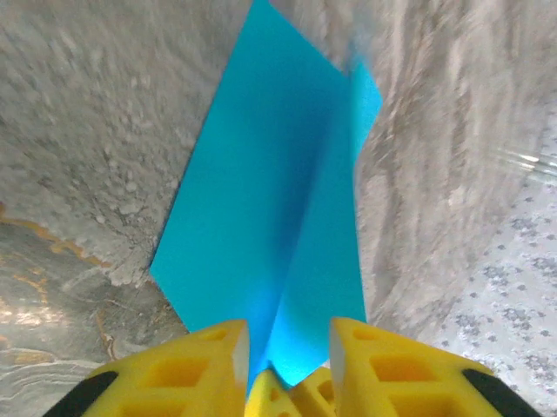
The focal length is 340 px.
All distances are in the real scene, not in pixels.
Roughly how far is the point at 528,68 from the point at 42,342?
45.9 centimetres

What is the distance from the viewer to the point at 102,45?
3.39 inches

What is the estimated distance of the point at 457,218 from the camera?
402mm

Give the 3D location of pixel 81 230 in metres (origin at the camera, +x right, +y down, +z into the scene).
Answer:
(-0.060, 0.006, 0.101)

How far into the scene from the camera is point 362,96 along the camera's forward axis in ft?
0.558

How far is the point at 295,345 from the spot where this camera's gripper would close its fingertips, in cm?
8.5

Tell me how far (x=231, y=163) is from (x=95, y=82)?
0.054 m

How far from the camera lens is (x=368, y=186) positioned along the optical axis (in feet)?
0.704

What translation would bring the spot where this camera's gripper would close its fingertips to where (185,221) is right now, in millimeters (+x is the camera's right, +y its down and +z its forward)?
(-37, -31, 34)

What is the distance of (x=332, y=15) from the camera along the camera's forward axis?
136 millimetres

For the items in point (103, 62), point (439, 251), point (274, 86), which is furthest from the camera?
point (439, 251)

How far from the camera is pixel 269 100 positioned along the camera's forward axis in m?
0.131

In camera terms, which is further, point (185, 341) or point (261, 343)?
point (261, 343)

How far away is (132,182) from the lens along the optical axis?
0.107 m

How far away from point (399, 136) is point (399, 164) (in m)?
0.024

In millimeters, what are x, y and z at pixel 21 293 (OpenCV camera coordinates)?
(-75, 24, 97)

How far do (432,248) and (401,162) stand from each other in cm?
17.9

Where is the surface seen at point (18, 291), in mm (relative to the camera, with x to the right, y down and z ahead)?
(-75, 23, 96)

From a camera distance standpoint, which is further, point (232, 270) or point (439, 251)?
point (439, 251)

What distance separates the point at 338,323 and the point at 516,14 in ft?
1.031

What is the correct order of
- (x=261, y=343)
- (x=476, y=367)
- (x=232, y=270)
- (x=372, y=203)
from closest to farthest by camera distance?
(x=476, y=367)
(x=232, y=270)
(x=261, y=343)
(x=372, y=203)

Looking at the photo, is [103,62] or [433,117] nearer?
[103,62]

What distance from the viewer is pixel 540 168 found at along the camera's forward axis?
0.699m

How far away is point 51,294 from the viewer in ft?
0.338

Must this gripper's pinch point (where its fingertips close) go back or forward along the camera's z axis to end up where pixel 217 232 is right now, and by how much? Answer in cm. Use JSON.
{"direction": "forward", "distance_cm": 4.5}

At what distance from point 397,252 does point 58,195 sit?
0.882 ft

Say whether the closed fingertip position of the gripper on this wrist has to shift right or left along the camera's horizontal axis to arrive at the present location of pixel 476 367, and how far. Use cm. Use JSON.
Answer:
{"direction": "right", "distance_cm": 3.5}
